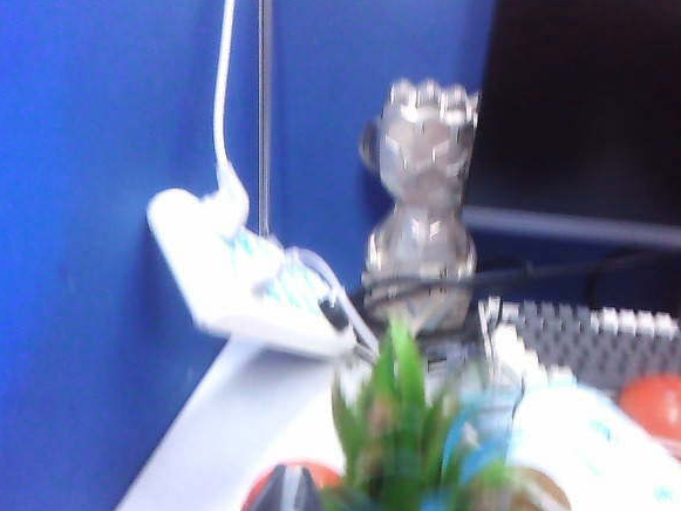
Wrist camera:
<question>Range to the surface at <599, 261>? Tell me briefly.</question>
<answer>The depth is 57.1 centimeters.</answer>
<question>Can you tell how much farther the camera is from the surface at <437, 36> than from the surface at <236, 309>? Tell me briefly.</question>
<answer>Just about 23.2 centimeters.</answer>
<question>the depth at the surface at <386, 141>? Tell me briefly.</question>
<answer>I'd estimate 53.0 centimeters.</answer>
